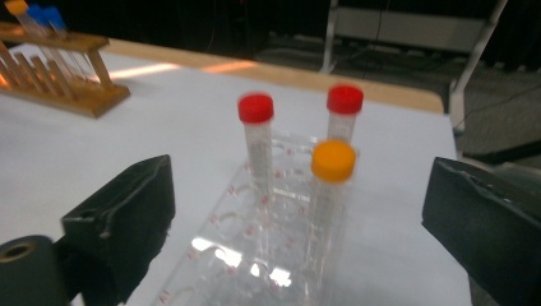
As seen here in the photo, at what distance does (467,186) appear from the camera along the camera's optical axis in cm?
7.1

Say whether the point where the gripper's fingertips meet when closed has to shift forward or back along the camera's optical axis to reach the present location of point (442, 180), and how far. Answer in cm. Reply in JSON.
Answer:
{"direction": "back", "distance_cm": 3.3}

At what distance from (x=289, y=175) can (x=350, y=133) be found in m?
0.051

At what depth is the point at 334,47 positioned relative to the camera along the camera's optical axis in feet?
6.747

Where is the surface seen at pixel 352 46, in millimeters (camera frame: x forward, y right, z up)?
(2046, 613, 785)

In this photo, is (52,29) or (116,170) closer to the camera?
(116,170)

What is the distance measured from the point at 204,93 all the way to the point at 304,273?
325 millimetres

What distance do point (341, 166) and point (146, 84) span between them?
404mm

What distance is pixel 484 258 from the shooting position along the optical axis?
0.068 m

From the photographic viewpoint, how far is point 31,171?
0.300m

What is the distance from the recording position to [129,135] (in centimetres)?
34.4

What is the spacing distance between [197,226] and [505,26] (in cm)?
216.9

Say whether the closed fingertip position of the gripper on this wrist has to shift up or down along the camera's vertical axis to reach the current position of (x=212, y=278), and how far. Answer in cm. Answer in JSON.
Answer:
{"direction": "down", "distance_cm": 6.1}

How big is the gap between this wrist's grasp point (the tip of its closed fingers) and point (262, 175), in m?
0.077

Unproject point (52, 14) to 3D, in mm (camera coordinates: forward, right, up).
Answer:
(334, -263, 167)

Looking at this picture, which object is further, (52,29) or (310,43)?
(310,43)

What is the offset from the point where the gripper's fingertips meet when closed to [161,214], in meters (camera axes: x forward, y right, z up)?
(-0.034, -0.040, -0.011)

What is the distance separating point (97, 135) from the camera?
1.131 ft

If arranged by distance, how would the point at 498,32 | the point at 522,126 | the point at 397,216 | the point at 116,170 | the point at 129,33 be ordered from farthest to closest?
1. the point at 498,32
2. the point at 129,33
3. the point at 522,126
4. the point at 116,170
5. the point at 397,216

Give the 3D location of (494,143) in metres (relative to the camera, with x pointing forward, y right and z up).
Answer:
(1.255, 1.024, 0.042)

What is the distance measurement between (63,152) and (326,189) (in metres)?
0.328

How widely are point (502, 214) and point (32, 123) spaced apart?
1.581 feet

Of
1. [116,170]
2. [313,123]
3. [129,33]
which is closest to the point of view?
[116,170]

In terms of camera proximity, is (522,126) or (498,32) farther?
(498,32)

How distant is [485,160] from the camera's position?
1127 mm

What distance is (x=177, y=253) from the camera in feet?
0.739

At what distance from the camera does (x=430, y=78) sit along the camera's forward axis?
1.690 metres
